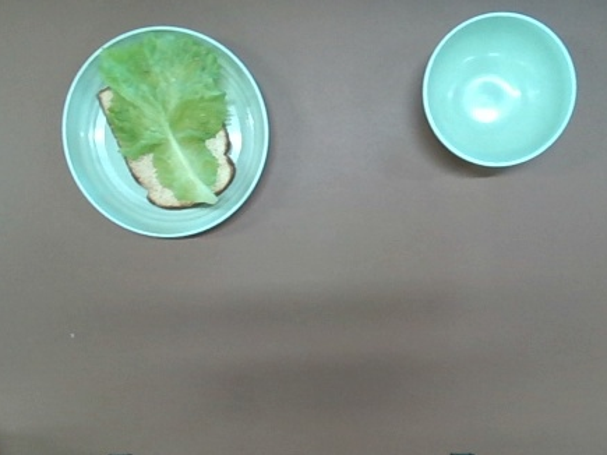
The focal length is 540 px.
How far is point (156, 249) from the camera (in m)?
0.56
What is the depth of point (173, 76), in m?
0.51
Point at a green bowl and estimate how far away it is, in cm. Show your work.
Location: (500, 78)
Opposite edges: (423, 89), (575, 89)
Size in the image = 575 − 423 = 152 px
Actual size ≈ 13.5 cm
Depth = focal length × actual size / size in the image = 540 × 13.5 / 152 = 48.0 cm
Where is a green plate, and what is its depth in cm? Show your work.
Location: (101, 172)
Opposite edges: (165, 27), (165, 236)
Size in the image = 236 − 27 = 209 px
Actual size ≈ 19.8 cm
Depth = focal length × actual size / size in the image = 540 × 19.8 / 209 = 51.2 cm
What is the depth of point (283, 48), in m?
0.53
